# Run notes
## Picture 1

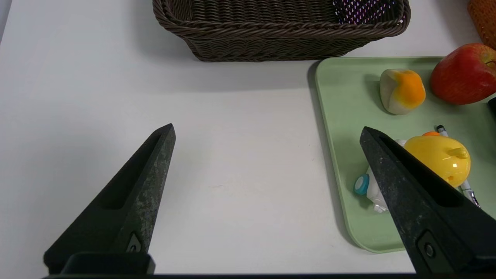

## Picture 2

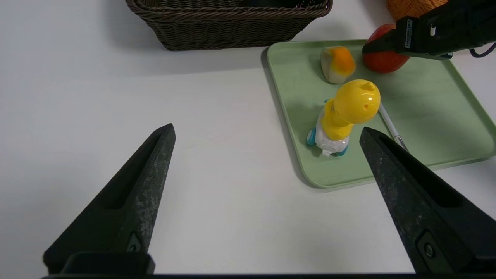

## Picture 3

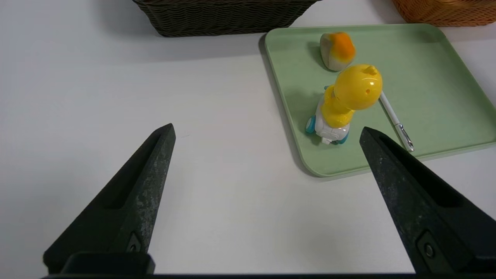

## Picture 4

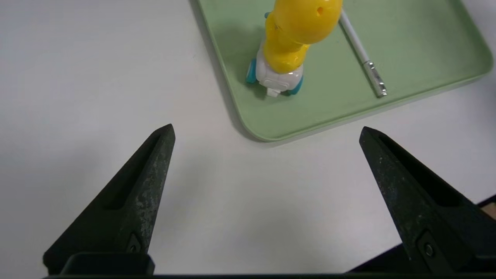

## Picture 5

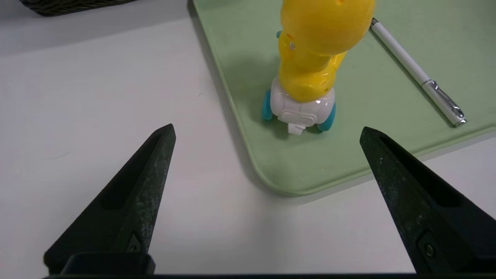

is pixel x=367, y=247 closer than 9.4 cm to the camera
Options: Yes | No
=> No
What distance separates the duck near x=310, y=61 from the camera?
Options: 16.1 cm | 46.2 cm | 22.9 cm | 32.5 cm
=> 16.1 cm
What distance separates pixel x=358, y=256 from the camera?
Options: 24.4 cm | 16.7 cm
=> 16.7 cm
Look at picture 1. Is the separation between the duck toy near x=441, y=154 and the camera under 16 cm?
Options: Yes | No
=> No
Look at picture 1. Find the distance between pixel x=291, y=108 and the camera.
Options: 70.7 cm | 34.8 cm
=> 34.8 cm
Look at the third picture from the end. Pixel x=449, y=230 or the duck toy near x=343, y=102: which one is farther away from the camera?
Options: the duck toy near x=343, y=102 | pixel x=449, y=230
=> the duck toy near x=343, y=102
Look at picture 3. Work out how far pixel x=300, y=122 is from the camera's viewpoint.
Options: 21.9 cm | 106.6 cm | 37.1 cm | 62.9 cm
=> 37.1 cm
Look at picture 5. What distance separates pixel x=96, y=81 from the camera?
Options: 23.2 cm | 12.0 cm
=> 23.2 cm
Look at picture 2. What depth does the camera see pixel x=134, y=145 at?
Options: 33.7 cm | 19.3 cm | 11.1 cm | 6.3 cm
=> 33.7 cm
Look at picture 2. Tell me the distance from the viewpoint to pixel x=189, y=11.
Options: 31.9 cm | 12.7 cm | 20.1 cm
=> 31.9 cm
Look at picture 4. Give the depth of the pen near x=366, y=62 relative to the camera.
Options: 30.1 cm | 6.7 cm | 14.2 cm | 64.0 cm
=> 30.1 cm
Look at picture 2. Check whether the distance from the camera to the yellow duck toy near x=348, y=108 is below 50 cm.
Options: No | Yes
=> Yes
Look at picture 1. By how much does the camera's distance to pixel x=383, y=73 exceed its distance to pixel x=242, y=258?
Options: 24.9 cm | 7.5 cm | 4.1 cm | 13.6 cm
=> 7.5 cm
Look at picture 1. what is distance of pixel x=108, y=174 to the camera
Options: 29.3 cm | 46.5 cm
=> 29.3 cm
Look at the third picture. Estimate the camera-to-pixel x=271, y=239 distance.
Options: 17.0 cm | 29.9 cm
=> 29.9 cm
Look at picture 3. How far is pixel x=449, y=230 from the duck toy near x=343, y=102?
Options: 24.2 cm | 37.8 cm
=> 24.2 cm
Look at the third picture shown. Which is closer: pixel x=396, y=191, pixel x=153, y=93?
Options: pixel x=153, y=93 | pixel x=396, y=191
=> pixel x=396, y=191
